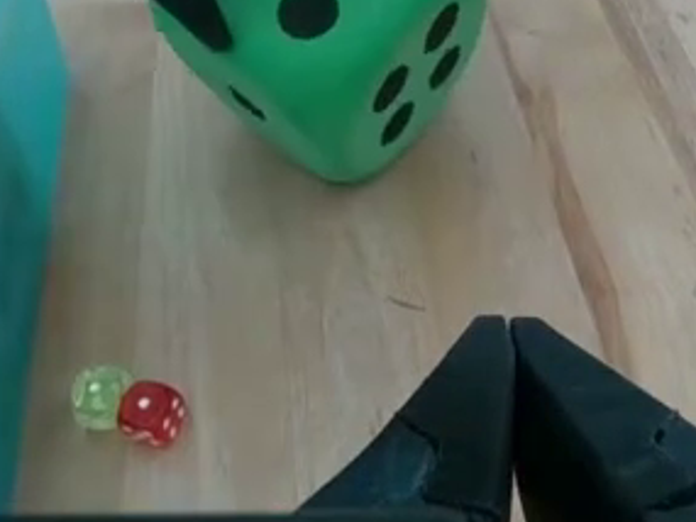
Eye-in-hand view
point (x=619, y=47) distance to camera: 29.5 centimetres
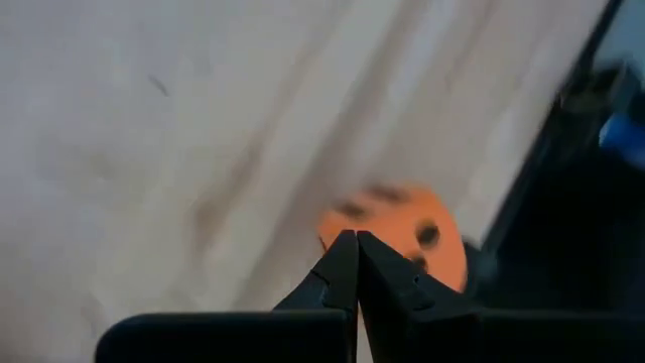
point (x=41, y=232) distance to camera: 21.2 centimetres
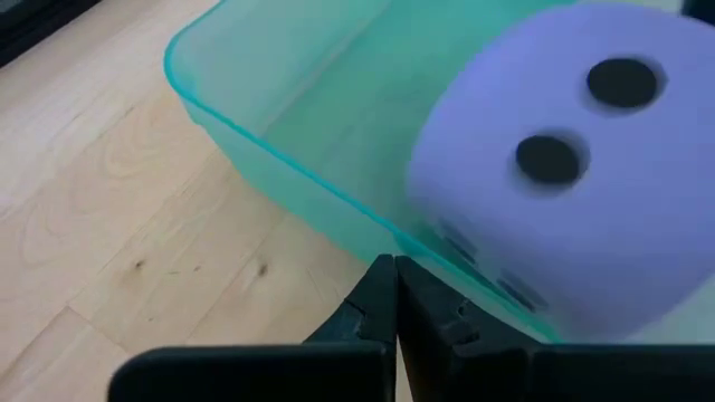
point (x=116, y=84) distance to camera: 18.1 centimetres
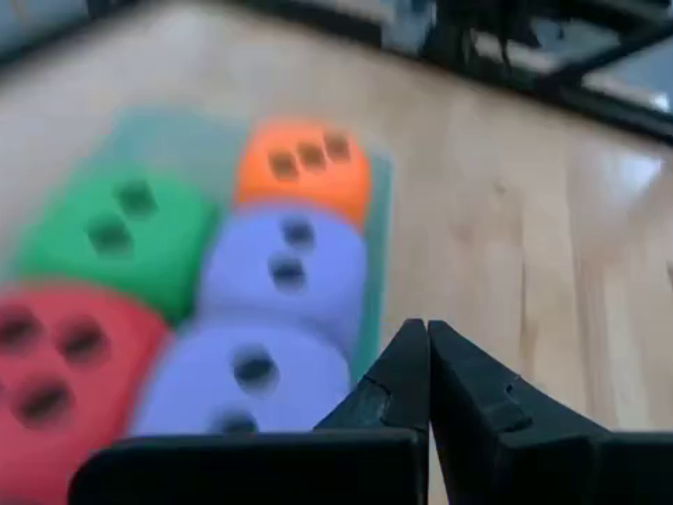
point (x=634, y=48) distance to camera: 49.3 centimetres
